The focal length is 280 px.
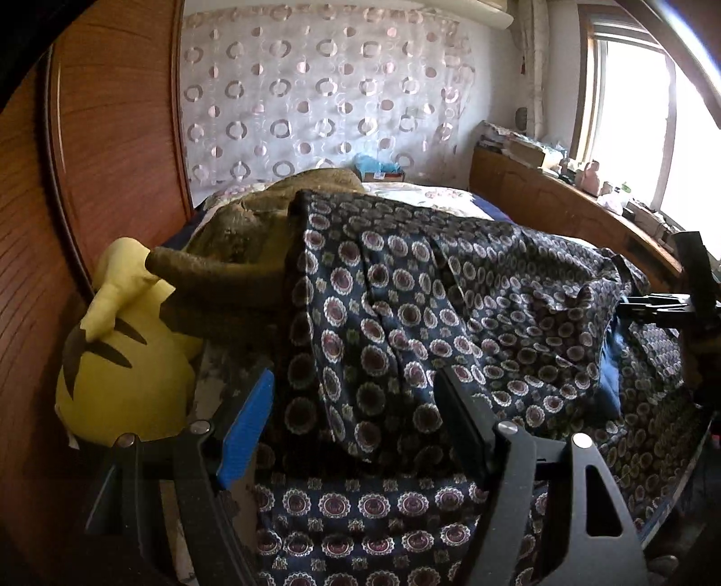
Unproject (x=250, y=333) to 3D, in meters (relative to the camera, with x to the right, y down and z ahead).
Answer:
(-0.068, 0.020, 0.175)

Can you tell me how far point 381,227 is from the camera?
0.19 m

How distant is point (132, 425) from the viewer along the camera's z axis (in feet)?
0.80

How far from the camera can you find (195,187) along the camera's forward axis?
170.8 cm

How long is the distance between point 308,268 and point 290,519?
0.13 metres

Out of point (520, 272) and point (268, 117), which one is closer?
point (520, 272)

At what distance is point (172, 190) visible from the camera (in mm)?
832

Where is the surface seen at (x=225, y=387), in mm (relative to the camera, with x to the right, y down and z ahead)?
(-81, 53, 159)

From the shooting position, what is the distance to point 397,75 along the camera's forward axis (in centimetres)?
148.4

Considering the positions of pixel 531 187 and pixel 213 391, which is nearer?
pixel 213 391

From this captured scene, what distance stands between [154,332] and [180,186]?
859mm

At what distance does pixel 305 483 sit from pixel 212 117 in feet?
7.00

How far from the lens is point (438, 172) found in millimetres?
2003

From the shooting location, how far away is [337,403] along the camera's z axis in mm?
124

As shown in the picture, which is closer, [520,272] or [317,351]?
[317,351]

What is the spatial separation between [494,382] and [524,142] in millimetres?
2055

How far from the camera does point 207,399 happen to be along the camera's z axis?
15.0cm

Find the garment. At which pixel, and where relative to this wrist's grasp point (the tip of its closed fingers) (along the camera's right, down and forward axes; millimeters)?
(405, 292), offset (33, -41, 43)
